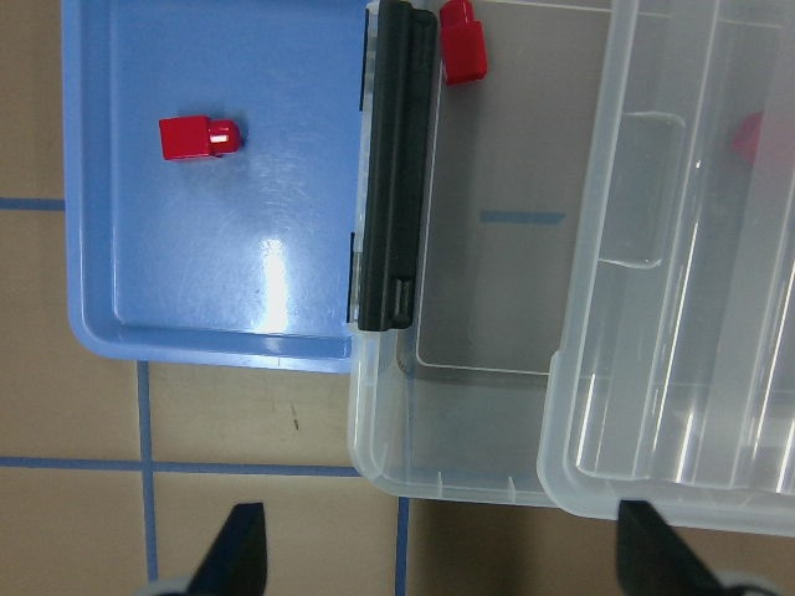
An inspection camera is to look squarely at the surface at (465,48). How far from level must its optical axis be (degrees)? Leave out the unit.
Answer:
85
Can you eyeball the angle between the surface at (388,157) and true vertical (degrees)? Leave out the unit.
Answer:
82
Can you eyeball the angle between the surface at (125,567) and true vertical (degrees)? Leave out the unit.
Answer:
90
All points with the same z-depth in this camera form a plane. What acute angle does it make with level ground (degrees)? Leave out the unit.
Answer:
10
